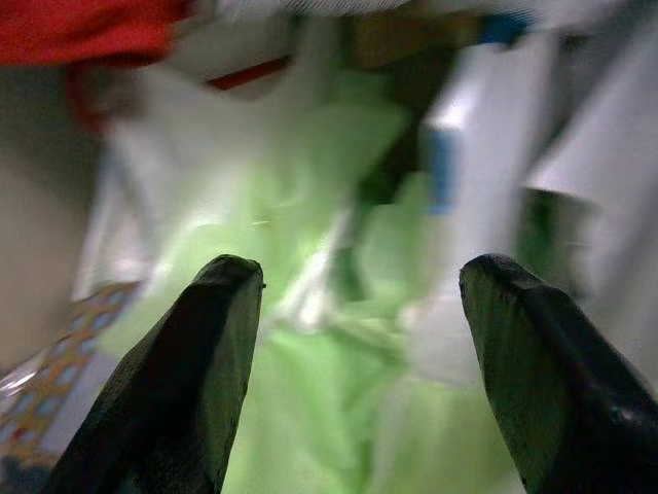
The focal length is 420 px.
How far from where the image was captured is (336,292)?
365 millimetres

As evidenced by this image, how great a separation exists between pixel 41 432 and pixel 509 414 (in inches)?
22.11

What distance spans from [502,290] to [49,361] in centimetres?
63.6

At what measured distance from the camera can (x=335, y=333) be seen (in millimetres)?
362

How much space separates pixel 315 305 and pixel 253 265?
0.845ft

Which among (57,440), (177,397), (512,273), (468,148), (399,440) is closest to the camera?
(177,397)

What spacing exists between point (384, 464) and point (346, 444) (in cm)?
3.8

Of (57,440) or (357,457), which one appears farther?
(57,440)

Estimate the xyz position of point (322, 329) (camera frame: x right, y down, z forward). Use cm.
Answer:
(-0.6, 7.5, 35.8)

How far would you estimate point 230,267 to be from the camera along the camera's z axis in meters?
0.089

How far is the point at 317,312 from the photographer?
35.4 cm

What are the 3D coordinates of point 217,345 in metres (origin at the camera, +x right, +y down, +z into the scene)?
(-0.018, 0.016, 0.065)

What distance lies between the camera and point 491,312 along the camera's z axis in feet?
0.289

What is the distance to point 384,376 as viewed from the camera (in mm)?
331

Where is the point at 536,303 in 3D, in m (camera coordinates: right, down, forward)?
(0.035, 0.010, 0.071)

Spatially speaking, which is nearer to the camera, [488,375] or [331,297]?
[488,375]

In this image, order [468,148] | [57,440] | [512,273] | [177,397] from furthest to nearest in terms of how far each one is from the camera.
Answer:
[57,440]
[468,148]
[512,273]
[177,397]

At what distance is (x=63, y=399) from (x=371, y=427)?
0.381 m

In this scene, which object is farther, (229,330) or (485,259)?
(485,259)

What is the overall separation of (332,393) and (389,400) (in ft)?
0.178

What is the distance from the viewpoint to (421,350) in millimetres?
289

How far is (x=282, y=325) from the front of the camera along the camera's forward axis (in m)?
0.336

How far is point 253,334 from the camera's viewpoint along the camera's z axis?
10.1cm
